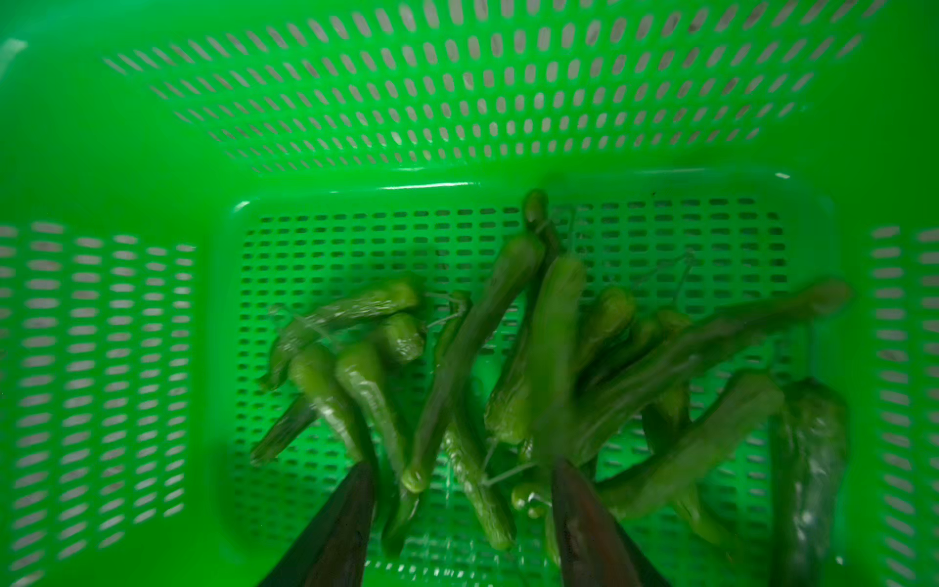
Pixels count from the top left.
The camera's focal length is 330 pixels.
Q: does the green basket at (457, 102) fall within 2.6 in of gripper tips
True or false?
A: False
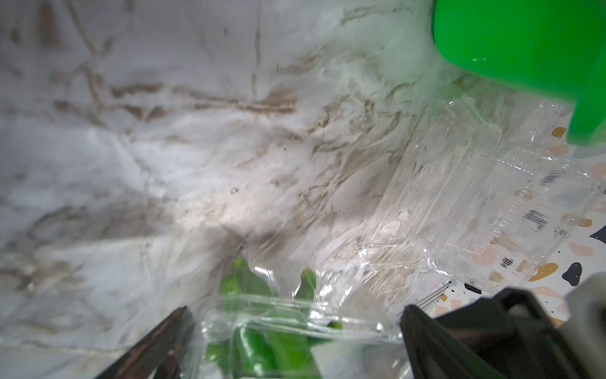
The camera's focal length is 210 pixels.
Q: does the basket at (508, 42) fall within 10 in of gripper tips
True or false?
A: True
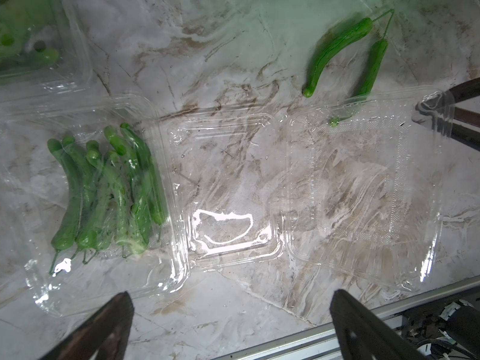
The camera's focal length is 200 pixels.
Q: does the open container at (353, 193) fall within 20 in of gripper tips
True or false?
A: True
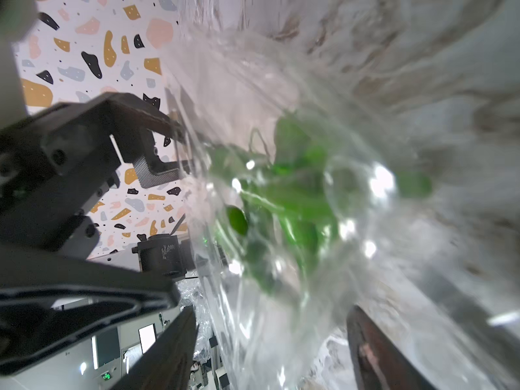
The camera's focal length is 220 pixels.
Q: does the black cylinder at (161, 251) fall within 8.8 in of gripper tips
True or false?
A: False
